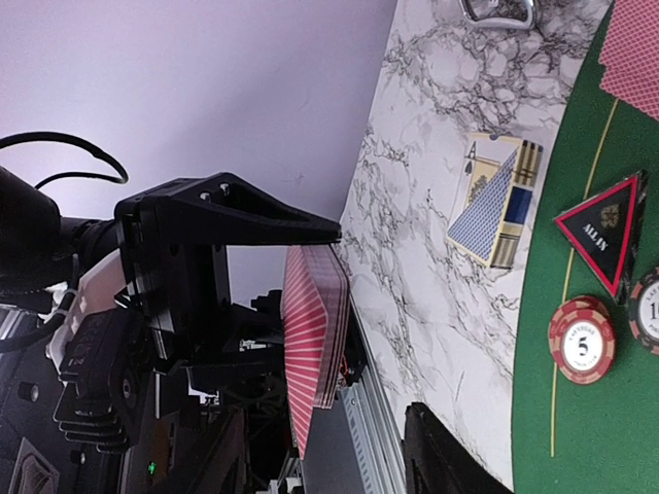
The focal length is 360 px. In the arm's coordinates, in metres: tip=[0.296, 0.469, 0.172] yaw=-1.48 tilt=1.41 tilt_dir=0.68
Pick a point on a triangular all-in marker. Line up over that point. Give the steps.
Triangular all-in marker: pixel (600, 226)
Going straight down, the gripper lands at: (612, 382)
Gap right in the picture ≈ 0.026 m (measured in the arm's xy plane; from this camera angle, the point appears left of the landing spot)
Gap up in the picture ≈ 0.077 m
Picture right, in the arm's axes = (cos(yaw), sin(yaw)) = (cos(-1.48), sin(-1.48)) = (0.091, -0.996)
Picture up, in the arm's axes = (-sin(yaw), cos(yaw)) = (0.996, 0.091)
Move = gap right × picture right + gap up × picture up = 0.026 × (0.091, -0.996) + 0.077 × (0.996, 0.091) = (0.079, -0.019) m
New position = tip + move = (0.296, 0.469) + (0.079, -0.019) = (0.375, 0.450) m
Distance to move = √(0.079² + (-0.019)²) = 0.081 m
Lined up already (within 0.02 m)? 0.081 ≥ 0.02, so no
